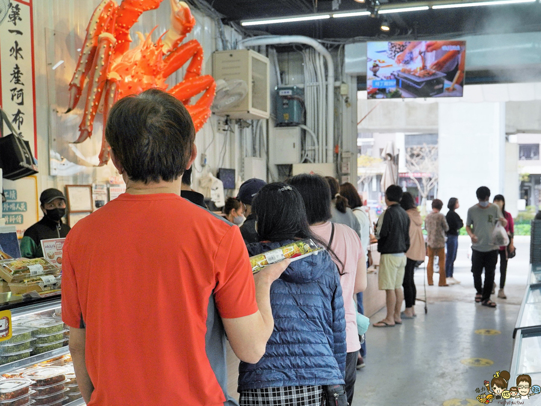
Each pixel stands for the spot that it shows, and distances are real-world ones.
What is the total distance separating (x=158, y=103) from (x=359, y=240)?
155 cm

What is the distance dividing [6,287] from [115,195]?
3.01m

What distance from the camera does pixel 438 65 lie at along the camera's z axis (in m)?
7.36

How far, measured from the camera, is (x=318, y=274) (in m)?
1.79

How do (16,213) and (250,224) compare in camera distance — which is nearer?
(250,224)

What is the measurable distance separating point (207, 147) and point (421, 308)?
3525mm

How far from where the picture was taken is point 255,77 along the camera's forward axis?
7277mm

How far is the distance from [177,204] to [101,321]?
1.04 ft

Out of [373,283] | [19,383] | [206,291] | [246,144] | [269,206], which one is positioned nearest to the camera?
[206,291]

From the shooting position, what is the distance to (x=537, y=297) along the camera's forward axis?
349cm

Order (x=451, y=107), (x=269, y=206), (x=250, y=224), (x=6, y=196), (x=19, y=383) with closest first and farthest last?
(x=269, y=206) < (x=19, y=383) < (x=250, y=224) < (x=6, y=196) < (x=451, y=107)

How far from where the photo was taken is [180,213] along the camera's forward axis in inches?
46.8

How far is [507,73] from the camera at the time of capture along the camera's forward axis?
25.9 feet

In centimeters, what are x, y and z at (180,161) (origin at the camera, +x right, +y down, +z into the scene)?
(-21, -10, 123)

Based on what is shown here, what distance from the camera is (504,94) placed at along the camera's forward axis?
12.7m

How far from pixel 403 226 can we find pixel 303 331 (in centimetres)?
418

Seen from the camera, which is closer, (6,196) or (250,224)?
(250,224)

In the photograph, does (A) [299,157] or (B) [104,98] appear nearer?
(B) [104,98]

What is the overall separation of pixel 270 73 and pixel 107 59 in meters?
4.75

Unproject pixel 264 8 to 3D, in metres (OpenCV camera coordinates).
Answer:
(-0.08, -2.66, 7.25)

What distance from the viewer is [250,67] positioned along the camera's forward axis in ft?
22.7

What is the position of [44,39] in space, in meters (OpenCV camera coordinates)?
(-1.82, -1.32, 4.27)

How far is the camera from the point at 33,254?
3658mm
